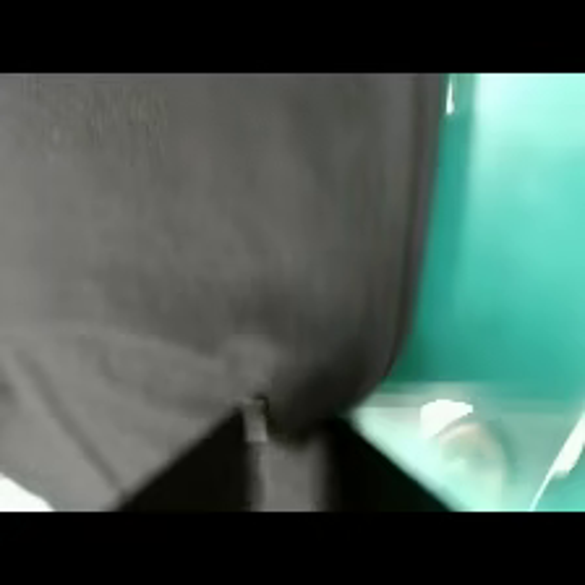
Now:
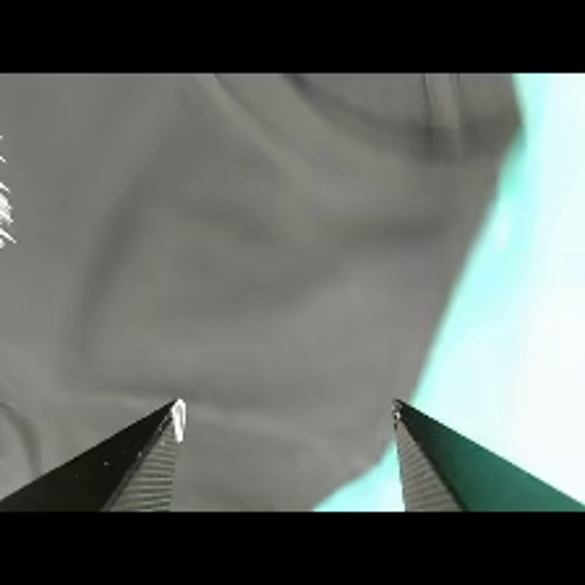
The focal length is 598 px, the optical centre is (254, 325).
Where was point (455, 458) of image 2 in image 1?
on the gripper
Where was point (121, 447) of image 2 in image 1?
on the gripper
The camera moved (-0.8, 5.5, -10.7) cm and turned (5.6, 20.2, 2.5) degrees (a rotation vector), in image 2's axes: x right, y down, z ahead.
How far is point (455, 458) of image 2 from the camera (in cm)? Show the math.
Match in image 1: it moves with the camera, so can't triangulate
Depth by eye ≈ 12.4 cm
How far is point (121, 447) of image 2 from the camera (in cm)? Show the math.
Match in image 1: it moves with the camera, so can't triangulate
Depth by eye ≈ 13.3 cm
